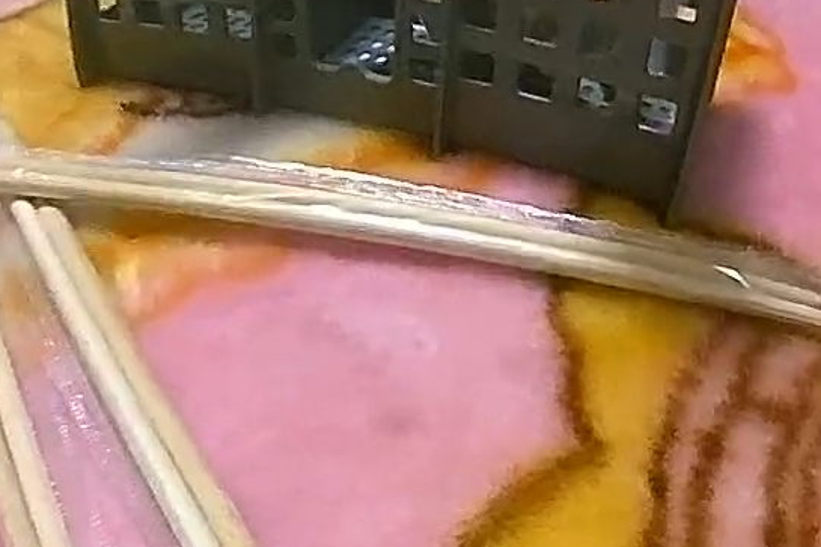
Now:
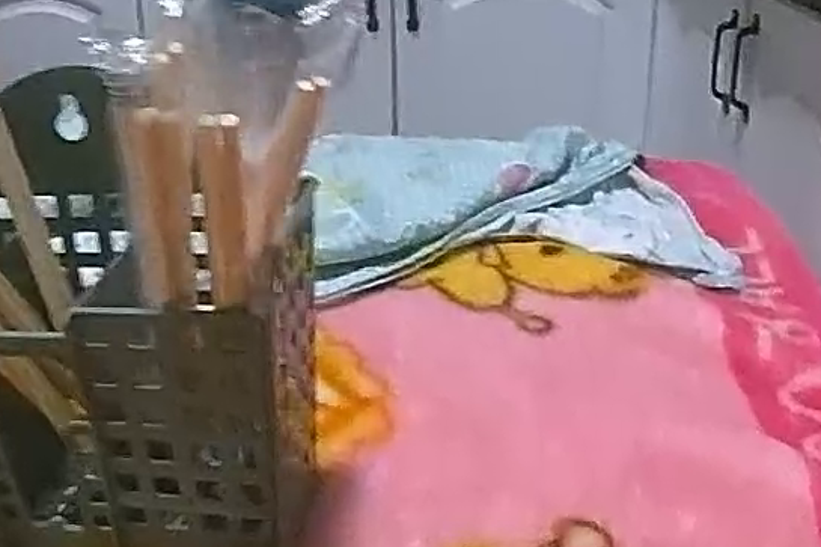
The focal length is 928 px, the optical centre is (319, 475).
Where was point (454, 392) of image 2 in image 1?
out of view
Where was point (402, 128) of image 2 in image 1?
out of view
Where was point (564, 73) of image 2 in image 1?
out of view
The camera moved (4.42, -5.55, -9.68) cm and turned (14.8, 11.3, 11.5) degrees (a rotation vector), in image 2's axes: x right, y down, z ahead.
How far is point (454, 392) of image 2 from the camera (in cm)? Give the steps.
Same point in image 1: out of view, so can't triangulate
Depth by eye: about 40.9 cm
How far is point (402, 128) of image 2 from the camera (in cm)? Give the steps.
Same point in image 1: out of view, so can't triangulate
Depth by eye: about 142.2 cm
